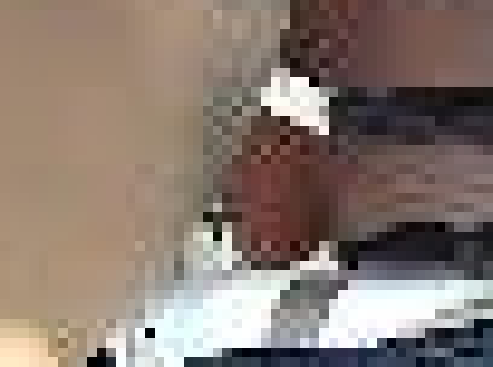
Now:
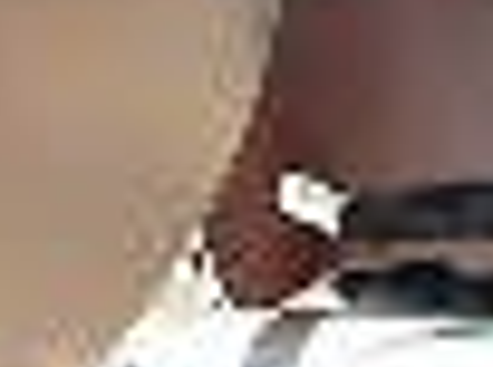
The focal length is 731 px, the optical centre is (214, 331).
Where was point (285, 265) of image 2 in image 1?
[290, 230]
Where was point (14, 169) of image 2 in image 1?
[28, 117]
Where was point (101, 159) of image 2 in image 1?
[118, 109]
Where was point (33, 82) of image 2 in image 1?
[48, 27]
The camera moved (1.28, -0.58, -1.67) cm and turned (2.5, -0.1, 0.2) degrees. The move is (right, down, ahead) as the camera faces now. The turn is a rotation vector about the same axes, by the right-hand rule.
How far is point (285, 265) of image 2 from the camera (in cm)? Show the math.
Same point in image 1: (290, 230)
Lens distortion: small
Without the rotation = (290, 230) rotated by (-2.5, 0.1, -0.2) degrees = (291, 262)
Shift in x = 291 - 285 = 6 px, too small to triangulate
Depth by eye ≈ 168.4 cm
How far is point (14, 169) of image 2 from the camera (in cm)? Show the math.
Same point in image 1: (28, 117)
Lens distortion: too large to triangulate
Depth by eye ≈ 38.8 cm
